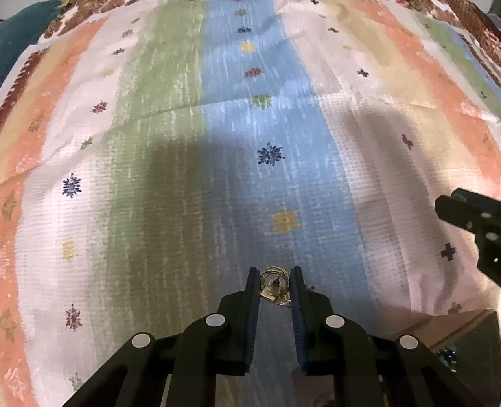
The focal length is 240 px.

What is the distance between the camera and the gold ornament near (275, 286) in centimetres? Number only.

11.4

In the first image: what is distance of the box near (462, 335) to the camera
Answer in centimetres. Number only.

12.8

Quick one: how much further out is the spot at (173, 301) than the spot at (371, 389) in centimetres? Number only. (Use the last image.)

11.1

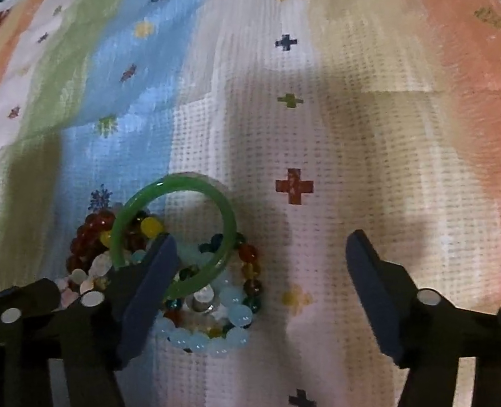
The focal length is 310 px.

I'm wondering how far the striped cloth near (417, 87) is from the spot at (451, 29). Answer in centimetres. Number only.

7.6

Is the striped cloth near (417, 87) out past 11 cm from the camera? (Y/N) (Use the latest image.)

Y

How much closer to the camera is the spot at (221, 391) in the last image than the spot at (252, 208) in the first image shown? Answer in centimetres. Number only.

3.7

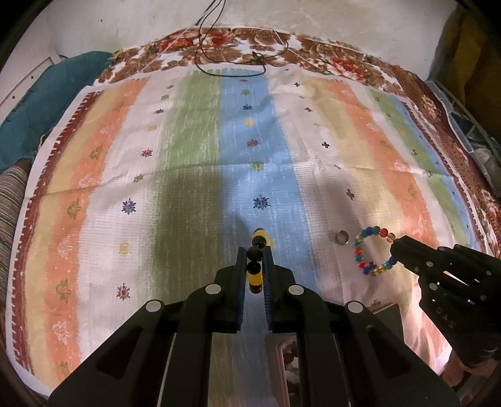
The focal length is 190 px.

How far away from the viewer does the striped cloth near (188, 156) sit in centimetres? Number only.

28.6

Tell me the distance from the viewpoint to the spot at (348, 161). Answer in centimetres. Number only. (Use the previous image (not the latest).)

16.1

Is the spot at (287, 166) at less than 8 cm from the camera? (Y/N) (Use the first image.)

N

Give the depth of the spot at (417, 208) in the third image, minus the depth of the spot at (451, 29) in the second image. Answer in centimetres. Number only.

11.6

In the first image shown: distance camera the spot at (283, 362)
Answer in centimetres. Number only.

13.7

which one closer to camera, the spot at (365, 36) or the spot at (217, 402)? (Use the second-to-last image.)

spot at (217, 402)

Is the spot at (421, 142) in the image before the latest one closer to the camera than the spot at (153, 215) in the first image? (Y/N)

Y

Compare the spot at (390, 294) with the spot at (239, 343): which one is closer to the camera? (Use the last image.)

spot at (239, 343)

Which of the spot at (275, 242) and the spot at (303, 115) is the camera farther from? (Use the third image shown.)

spot at (303, 115)

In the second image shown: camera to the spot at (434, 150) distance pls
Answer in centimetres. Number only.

14.9

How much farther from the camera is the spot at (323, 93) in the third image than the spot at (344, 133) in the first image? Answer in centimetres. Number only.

22.5

